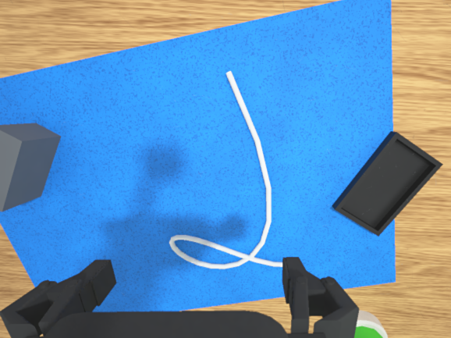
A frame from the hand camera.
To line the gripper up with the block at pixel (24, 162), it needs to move 22 centimetres left.
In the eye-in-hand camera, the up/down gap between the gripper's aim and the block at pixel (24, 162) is 4 centimetres up.
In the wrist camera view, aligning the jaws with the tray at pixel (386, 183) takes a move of 21 centimetres right and 0 centimetres up.
